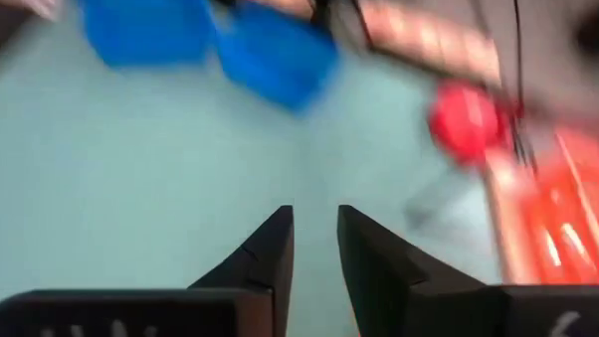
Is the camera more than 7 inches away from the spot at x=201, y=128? Yep
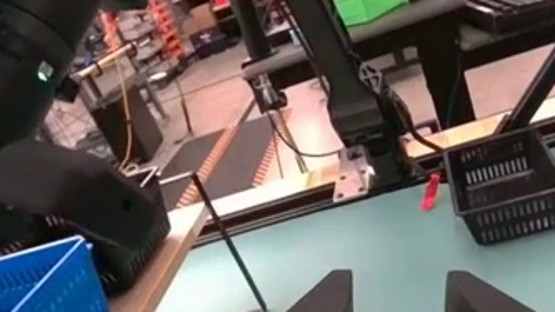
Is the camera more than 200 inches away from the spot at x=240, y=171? Nope
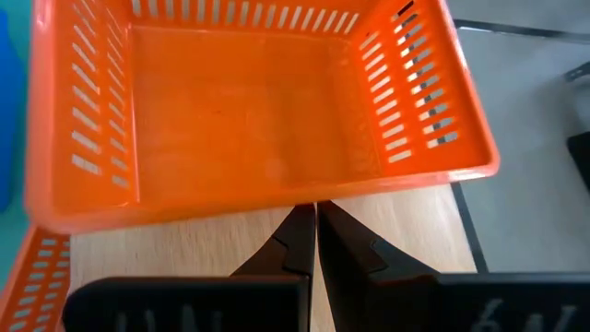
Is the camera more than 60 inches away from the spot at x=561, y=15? Yep
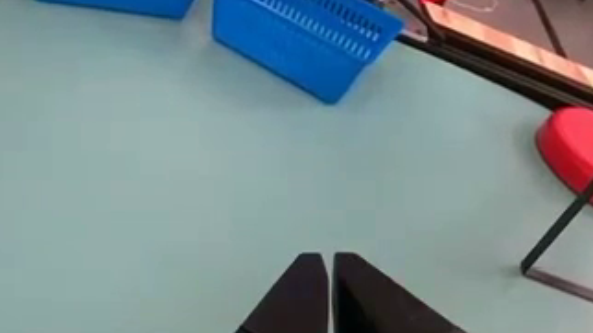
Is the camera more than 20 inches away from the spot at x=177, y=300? Nope
